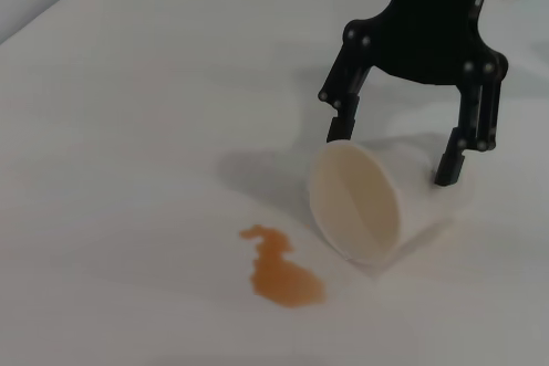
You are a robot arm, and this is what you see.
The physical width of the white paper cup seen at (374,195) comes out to 0.07 m.
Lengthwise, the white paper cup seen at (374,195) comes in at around 0.11 m.
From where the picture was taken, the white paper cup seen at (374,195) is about 0.39 m away.
